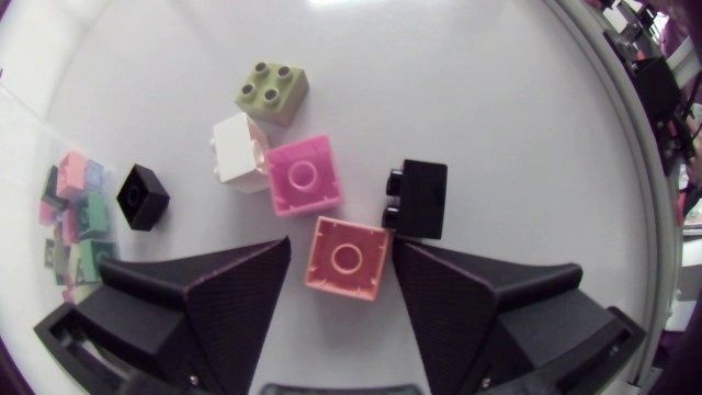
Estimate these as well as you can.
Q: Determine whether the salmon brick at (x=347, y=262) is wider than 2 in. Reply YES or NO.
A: NO.
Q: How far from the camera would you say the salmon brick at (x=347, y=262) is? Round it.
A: 4 in.
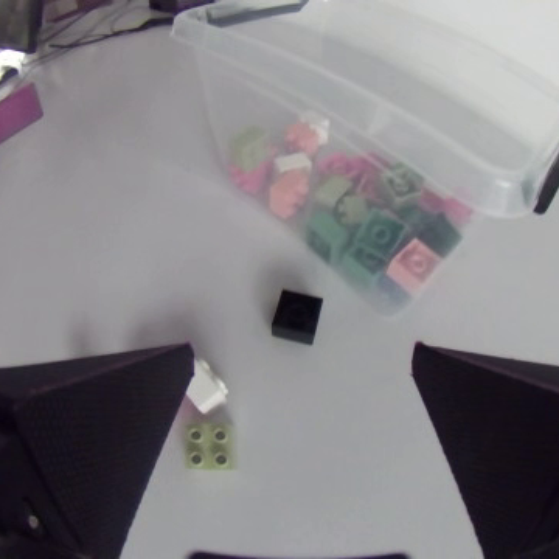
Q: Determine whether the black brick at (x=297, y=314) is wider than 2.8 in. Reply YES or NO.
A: NO.
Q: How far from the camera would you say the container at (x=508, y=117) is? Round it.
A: 10 in.
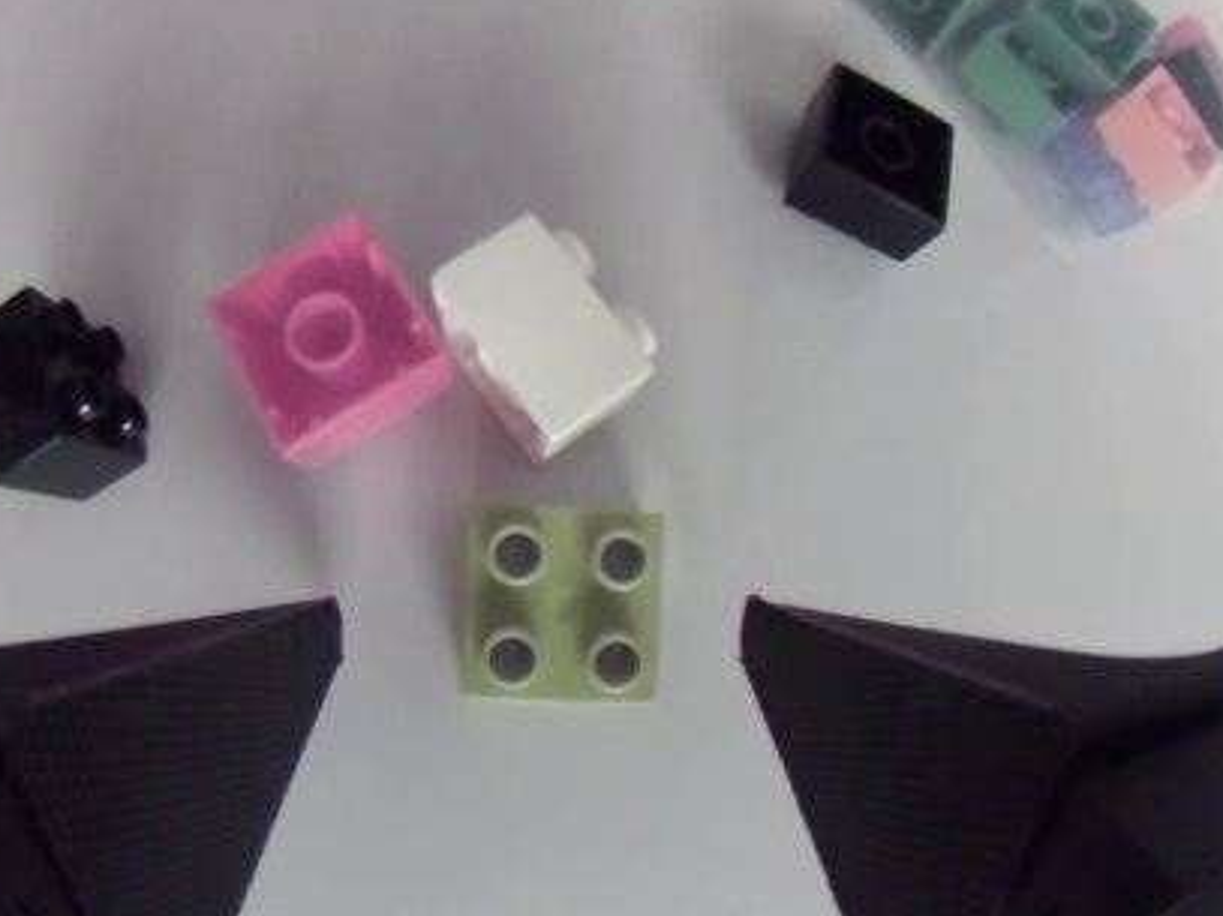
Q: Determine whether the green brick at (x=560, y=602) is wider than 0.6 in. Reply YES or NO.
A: YES.
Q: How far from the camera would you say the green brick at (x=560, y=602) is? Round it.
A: 4 in.
